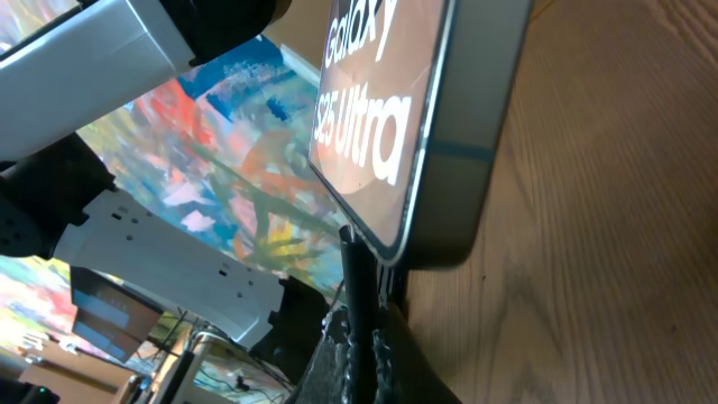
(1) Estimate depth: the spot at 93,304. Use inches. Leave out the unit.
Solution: 60.1
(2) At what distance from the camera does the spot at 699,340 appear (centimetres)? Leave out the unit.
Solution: 22.1
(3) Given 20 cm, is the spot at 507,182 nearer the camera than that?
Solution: No
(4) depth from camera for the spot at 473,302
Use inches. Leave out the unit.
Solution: 15.3
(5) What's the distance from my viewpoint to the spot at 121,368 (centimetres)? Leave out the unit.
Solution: 301.5
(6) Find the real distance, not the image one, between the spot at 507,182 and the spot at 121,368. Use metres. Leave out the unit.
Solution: 3.636
